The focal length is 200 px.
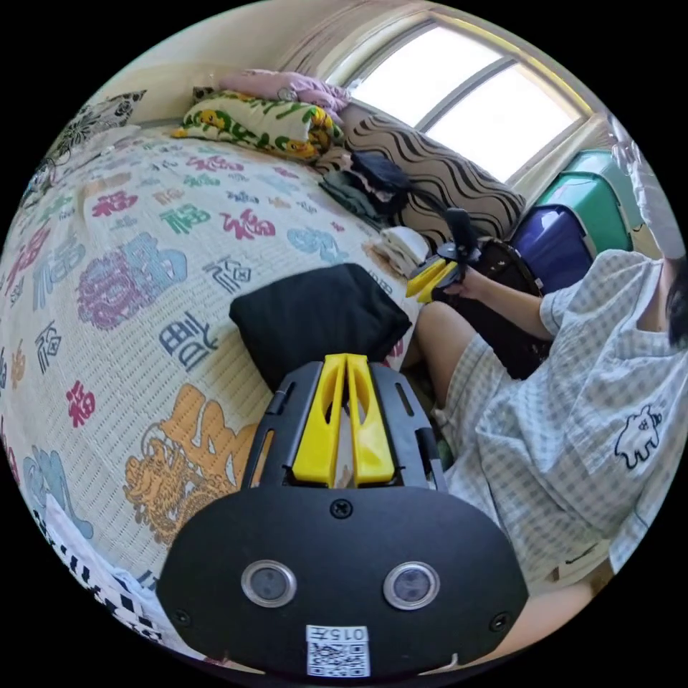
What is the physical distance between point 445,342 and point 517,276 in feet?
1.800

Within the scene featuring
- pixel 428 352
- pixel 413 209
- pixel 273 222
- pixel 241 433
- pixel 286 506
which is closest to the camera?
pixel 286 506

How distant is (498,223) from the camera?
0.770 metres

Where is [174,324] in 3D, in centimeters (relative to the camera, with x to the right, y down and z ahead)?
(-23.4, -3.6, 21.3)

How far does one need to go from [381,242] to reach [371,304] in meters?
0.426

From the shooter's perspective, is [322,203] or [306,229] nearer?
[306,229]

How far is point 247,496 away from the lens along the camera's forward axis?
4.6 cm

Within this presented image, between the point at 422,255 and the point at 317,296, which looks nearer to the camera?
the point at 317,296

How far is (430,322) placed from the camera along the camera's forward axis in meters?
0.592

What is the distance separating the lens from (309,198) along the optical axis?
2.042 ft

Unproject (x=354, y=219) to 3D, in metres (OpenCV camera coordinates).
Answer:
(0.036, -0.543, 0.732)

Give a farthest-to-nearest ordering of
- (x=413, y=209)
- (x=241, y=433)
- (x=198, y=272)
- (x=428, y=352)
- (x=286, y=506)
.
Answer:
(x=413, y=209)
(x=428, y=352)
(x=198, y=272)
(x=241, y=433)
(x=286, y=506)

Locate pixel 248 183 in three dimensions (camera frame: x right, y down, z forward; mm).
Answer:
(-316, -542, 467)

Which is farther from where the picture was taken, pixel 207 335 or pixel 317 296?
pixel 317 296

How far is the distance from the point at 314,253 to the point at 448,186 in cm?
97.8

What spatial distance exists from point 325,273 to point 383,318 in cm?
12.9

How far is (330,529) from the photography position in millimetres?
40

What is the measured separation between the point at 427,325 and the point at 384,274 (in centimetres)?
21.0

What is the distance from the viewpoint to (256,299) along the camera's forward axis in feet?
0.822

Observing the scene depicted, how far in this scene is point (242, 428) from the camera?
0.704 feet

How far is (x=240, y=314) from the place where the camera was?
0.762 ft

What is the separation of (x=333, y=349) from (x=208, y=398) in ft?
0.565

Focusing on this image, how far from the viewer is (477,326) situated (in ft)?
2.542
